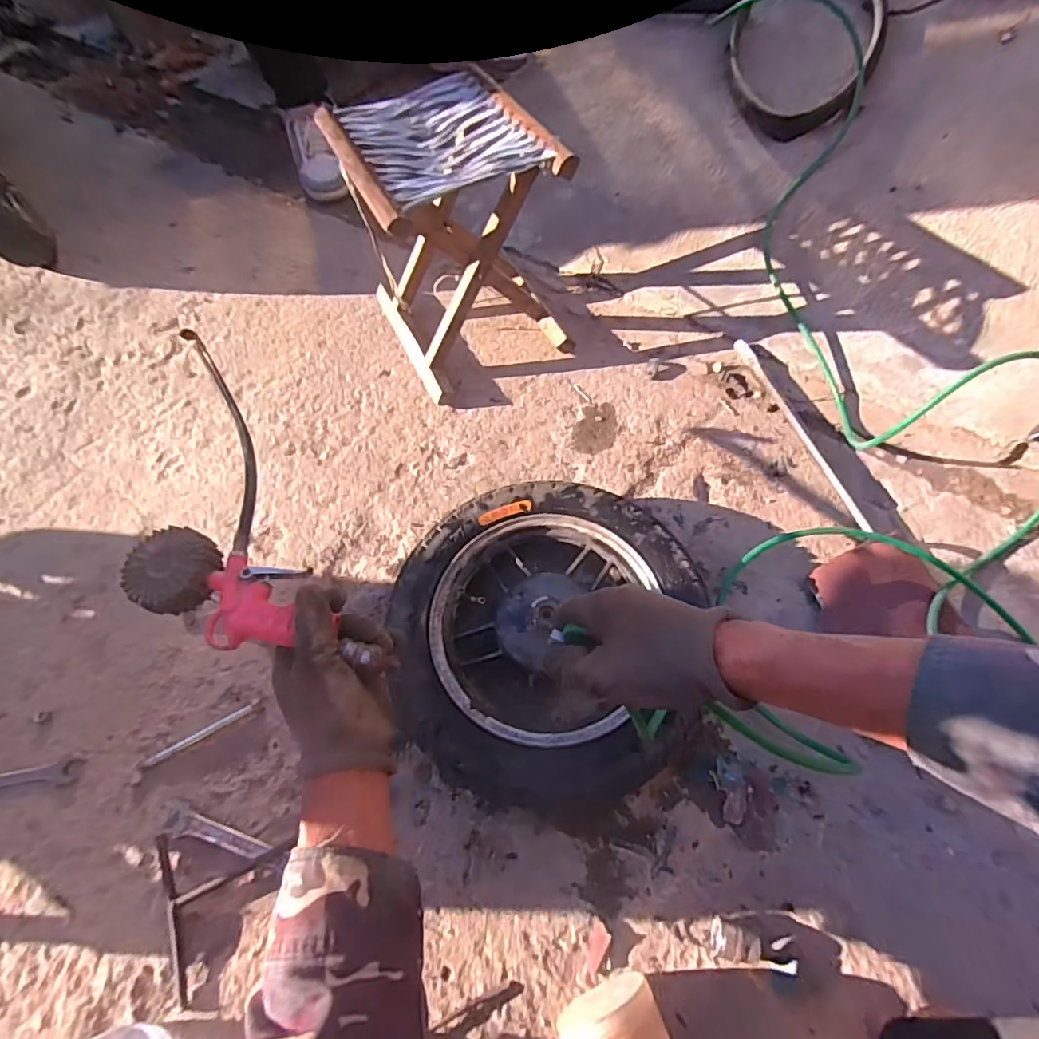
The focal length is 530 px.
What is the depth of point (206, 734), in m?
0.618
